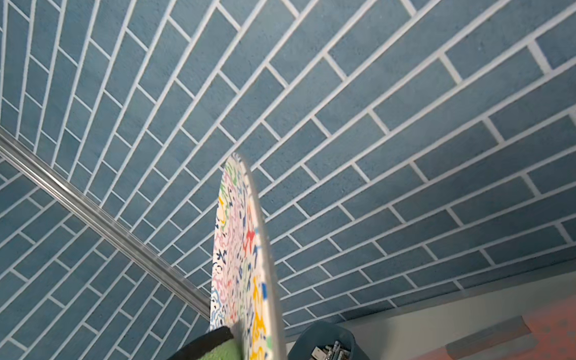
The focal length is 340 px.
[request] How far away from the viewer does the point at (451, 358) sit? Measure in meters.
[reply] Approximately 0.356 meters.
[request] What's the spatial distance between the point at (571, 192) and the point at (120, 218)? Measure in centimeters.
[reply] Close to 78.7 centimeters.
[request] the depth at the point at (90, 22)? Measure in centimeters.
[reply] It's about 50.1 centimeters away.
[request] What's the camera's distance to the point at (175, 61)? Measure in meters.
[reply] The point at (175, 61) sits about 0.490 meters away.
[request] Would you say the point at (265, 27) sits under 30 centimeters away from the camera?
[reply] Nope.
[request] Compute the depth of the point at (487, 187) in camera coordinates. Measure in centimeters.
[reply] Around 43.4 centimeters.
